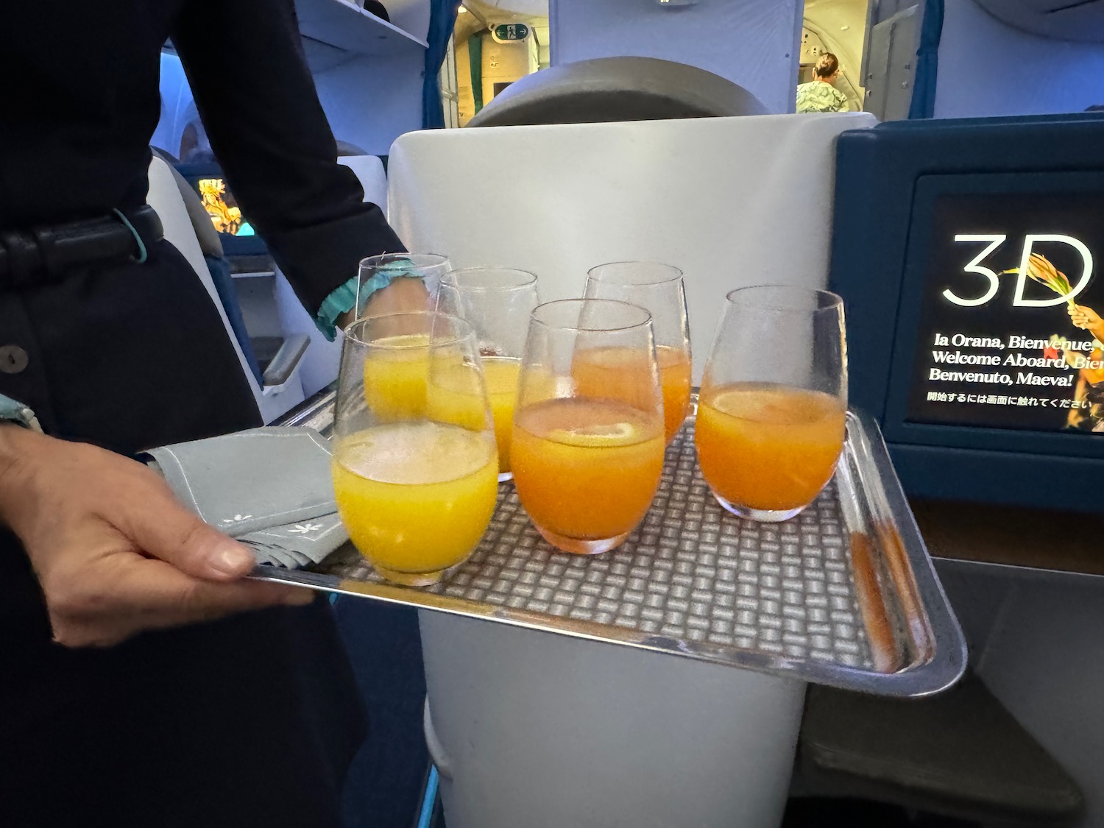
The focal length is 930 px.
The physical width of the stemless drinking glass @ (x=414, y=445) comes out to 7.4 centimetres.
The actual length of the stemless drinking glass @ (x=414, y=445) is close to 12.5 centimetres.
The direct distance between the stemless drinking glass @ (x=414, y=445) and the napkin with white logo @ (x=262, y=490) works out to 8.3 centimetres.
